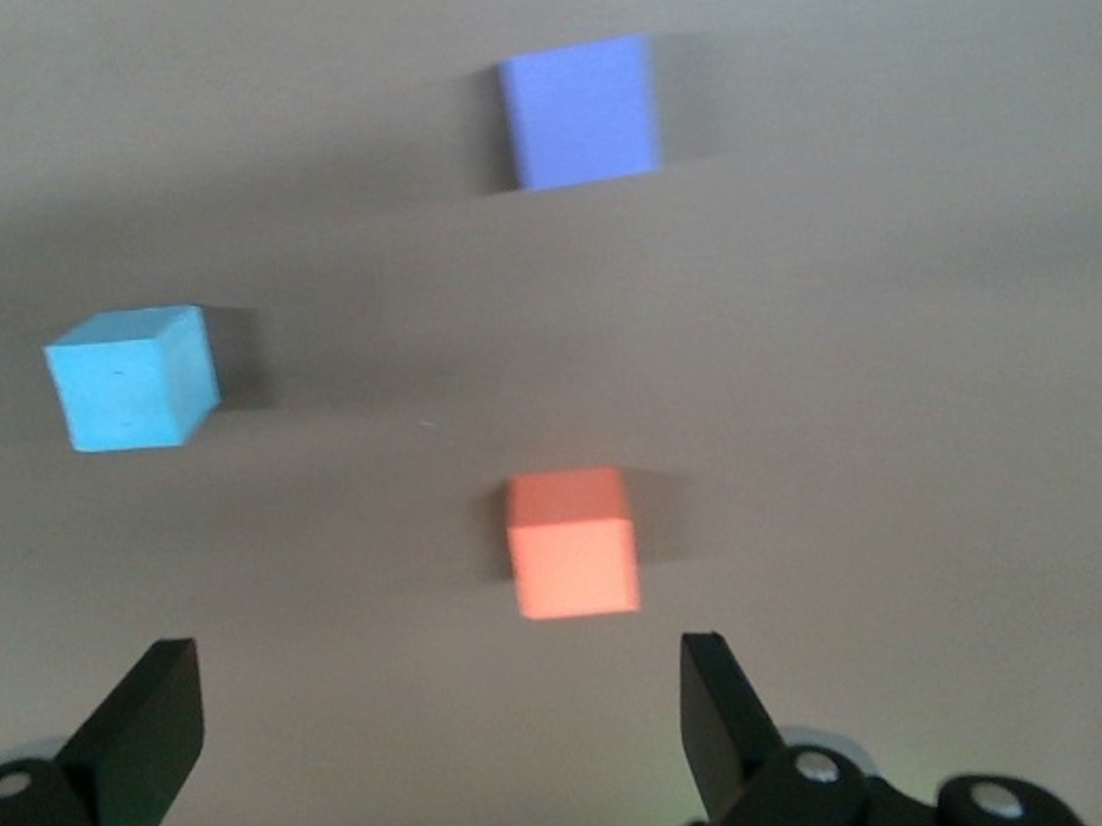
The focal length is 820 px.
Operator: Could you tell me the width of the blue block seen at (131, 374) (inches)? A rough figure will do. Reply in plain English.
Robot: It measures about 3 inches.
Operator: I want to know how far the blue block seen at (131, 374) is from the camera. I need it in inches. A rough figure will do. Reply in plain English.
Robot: Close to 16 inches.
